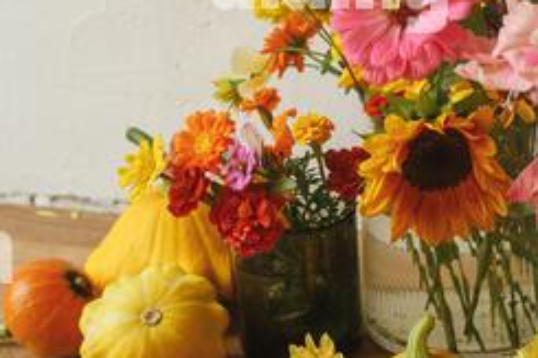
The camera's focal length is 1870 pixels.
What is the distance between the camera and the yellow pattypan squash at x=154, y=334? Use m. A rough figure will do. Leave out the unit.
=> 1.2
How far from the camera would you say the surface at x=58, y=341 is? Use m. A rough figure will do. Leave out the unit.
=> 1.3
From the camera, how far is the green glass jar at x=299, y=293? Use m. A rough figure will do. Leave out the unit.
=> 1.3
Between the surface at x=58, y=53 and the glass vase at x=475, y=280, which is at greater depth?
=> surface at x=58, y=53
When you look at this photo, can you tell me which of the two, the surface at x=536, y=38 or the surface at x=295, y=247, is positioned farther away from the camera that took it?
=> surface at x=295, y=247
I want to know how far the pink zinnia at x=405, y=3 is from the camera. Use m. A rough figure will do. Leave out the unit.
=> 1.1
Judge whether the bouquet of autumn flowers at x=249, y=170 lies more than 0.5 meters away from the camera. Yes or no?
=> yes
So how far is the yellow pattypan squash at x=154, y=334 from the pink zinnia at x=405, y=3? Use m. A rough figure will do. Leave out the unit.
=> 0.3
